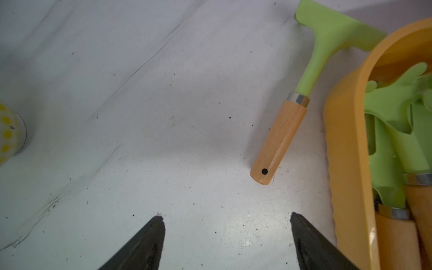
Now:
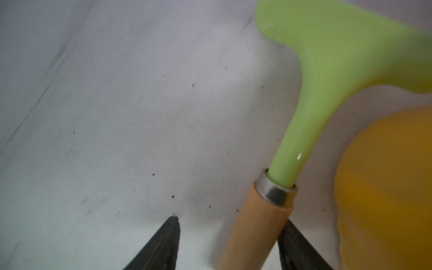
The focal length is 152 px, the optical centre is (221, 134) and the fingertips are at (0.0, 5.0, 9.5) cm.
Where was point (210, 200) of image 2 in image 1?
[253, 121]
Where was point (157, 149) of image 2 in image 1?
[224, 87]
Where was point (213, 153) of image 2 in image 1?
[258, 92]
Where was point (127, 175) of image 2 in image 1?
[202, 102]
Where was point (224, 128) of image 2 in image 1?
[266, 77]
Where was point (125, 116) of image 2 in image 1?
[207, 66]
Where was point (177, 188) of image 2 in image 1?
[233, 112]
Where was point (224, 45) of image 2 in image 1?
[270, 32]
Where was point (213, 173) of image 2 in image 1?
[257, 104]
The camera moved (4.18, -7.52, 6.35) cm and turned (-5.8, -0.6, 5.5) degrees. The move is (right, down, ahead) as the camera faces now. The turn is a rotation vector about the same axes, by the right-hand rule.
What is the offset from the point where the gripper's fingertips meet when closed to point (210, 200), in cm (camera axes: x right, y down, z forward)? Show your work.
In image 1: (253, 121)
Lens distortion: small
With the camera's turn undone = (253, 121) rotated by (5.8, 0.6, -5.5) degrees = (253, 102)
Shift in y = 102 - 200 = -98 px
Pixels from centre = 102 - 134 = -32 px
Depth = (focal length * move down - pixels from centre * move ahead) / shift = (152 * (-7.52) - (-32) * 6.35) / (-98) = (-1143.04 - (-203.2)) / (-98) = -939.84 / (-98) = 9.6 cm
Right of the camera ~ -0.7 cm
Down from the camera ~ 3.9 cm
From the fingertips = (right, down, depth) - fingertips = (-0.7, 3.9, 9.6) - (0.0, 5.0, 9.5) = (-0.7, -1.1, 0.1) cm
Between the fingers? maybe
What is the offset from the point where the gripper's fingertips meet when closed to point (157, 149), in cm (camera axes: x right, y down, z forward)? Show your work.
In image 1: (224, 87)
Lens distortion: small, but non-square pixels can throw off triangulation
Depth ~ 9.9 cm
Right of the camera = (x - centre x) * depth / focal length = (157 - 221) * 9.9 / 152 = -4.2 cm
Down from the camera = (y - centre y) * depth / focal length = (149 - 134) * 9.9 / 152 = 1.0 cm
From the fingertips = (right, down, depth) - fingertips = (-4.2, 1.0, 9.9) - (0.0, 5.0, 9.5) = (-4.2, -4.0, 0.4) cm
Between the fingers? no
